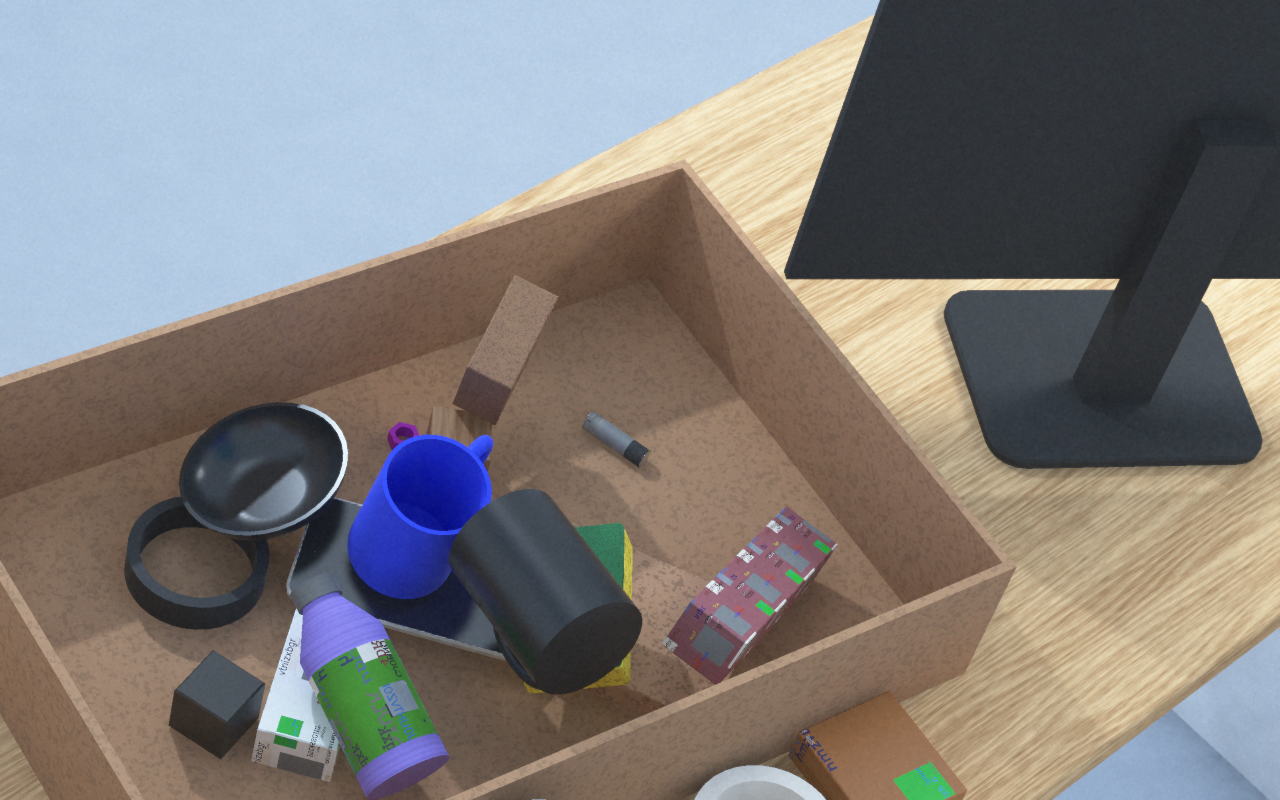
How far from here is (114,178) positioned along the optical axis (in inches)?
124.25

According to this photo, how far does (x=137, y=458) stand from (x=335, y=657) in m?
0.262

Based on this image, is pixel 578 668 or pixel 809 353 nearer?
pixel 578 668

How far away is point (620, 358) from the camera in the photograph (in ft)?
7.254

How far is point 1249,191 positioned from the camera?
2.116m

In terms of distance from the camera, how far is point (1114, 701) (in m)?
2.102

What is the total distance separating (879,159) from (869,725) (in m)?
0.378

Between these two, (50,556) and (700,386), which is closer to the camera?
(50,556)

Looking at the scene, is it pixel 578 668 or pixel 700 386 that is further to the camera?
pixel 700 386

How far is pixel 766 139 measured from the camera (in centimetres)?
240.0

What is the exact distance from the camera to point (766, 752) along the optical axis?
1996 mm

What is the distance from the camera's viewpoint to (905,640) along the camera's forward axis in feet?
6.524

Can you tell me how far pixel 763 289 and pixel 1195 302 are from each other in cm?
31.8

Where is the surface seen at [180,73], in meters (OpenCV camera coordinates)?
(-0.492, -0.349, 3.276)

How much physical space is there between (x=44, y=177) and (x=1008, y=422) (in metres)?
1.279

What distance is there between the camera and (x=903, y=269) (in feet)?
7.059

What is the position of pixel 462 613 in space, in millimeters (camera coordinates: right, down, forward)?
(-116, 139, 1996)

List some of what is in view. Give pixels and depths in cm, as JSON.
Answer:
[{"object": "battery", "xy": [616, 439], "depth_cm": 214.3}]
